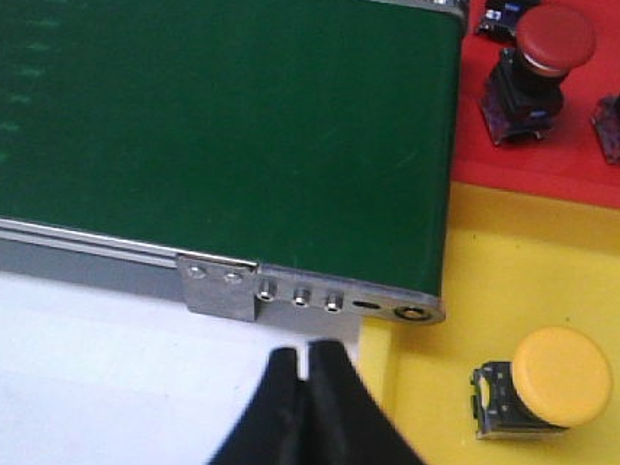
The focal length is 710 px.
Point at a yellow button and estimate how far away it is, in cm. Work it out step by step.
Position in the image: (561, 374)
Edge pixels: (529, 409), (594, 344)
Size in pixels = sqrt((594 - 529)^2 + (409 - 344)^2) = 92 px
True size ≈ 3.6 cm
Distance = focal length * true size / size in pixels = 710 * 3.6 / 92 = 27.8 cm
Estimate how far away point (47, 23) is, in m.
0.34
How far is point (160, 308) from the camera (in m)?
0.36
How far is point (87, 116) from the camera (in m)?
0.32
